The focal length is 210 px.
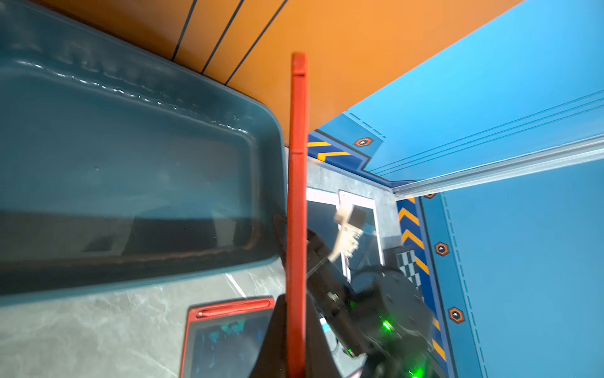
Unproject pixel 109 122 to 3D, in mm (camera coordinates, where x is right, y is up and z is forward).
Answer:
(-238, 75, 270)

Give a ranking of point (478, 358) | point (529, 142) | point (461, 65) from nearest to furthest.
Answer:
point (461, 65) < point (529, 142) < point (478, 358)

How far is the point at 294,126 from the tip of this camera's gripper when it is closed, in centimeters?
7.4

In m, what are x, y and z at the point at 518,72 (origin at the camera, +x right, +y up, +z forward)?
(0.351, 0.166, 0.331)

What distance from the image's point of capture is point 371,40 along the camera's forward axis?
0.894 feet

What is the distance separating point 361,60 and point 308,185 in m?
0.274

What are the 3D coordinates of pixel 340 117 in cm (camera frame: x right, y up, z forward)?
(9.2, 12.9, 42.7)

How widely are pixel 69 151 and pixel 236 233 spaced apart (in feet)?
0.738

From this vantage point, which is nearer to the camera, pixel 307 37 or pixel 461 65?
pixel 307 37

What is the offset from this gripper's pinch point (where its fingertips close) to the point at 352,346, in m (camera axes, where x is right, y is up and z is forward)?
(0.072, -0.137, 0.168)

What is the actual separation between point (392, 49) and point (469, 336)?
83.7 cm

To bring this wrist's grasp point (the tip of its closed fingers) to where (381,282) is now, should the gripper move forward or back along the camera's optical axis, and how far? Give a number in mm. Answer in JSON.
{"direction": "forward", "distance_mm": 142}

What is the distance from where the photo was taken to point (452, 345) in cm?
69.0

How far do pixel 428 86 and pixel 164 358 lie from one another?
1.738 feet

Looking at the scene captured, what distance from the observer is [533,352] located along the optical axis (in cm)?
57.0

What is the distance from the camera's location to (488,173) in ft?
2.222

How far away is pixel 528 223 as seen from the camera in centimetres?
61.4

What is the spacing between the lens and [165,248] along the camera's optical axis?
11.00 inches

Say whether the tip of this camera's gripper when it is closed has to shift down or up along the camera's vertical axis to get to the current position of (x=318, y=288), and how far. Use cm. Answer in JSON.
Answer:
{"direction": "down", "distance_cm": 7.8}

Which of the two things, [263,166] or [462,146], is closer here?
[263,166]

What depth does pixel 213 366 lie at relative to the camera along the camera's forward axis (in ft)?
0.950

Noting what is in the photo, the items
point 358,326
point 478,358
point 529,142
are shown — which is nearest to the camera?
point 358,326

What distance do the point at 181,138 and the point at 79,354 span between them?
0.259 metres

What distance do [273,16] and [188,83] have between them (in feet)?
0.482

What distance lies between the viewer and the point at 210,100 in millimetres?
332

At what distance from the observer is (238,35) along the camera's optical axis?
26.0 centimetres
